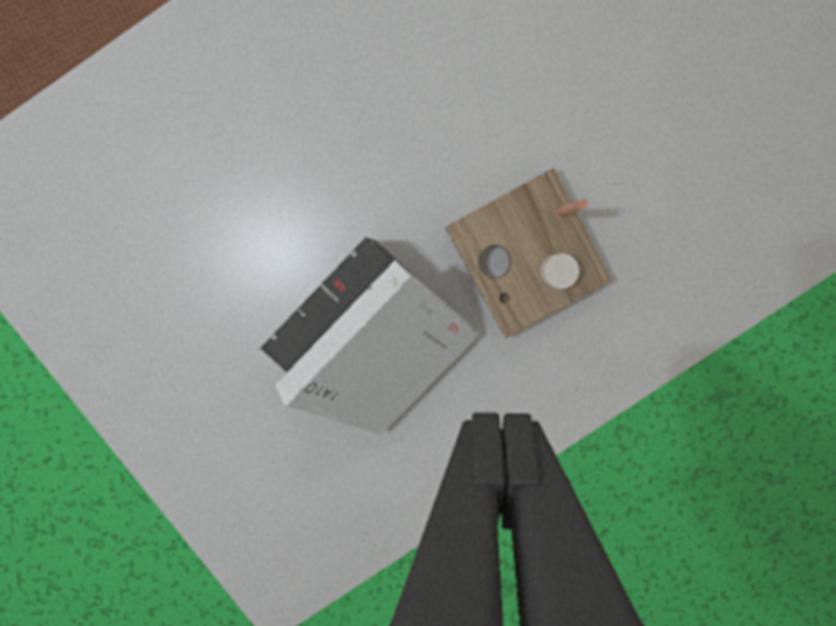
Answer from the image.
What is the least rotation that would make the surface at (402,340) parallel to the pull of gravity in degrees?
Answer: 43
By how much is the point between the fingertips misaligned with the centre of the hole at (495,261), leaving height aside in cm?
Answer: 4.4
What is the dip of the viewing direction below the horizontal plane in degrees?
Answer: 83
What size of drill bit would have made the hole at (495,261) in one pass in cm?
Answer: 2.2
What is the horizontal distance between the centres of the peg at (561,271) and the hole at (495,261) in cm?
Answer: 4.0
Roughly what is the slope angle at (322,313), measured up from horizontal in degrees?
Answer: 0
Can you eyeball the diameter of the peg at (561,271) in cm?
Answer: 2.1
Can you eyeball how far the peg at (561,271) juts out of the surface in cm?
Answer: 1.1
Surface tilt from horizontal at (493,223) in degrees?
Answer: 0
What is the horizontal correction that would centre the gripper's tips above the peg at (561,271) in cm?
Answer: 7.0
